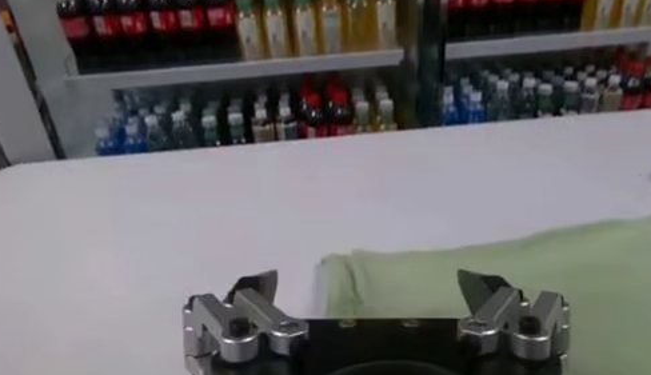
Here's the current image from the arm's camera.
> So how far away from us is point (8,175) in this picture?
About 48.8 cm from the camera.
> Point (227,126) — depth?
129.5 cm.
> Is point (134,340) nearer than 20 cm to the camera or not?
No
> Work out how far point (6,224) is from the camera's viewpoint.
Around 41.1 cm.
